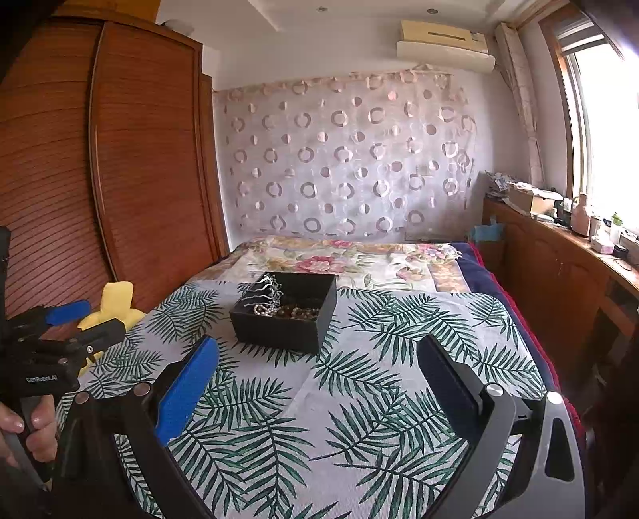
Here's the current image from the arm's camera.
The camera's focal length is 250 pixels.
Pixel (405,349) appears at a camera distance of 307 mm.
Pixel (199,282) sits 546 mm from the camera.
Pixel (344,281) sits 1089 mm from the camera.
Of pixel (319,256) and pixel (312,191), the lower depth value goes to pixel (319,256).
